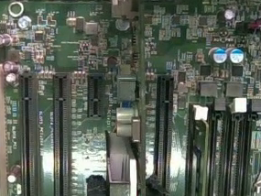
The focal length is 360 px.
Looking through the camera, the spot at [63, 186] is about 226 mm away.
Between the spot at [209, 93] and the spot at [63, 186], the distance is 106 mm.
The depth of the spot at [98, 32] is 211 mm.
The distance from the camera to the spot at [87, 28] is 209 mm.
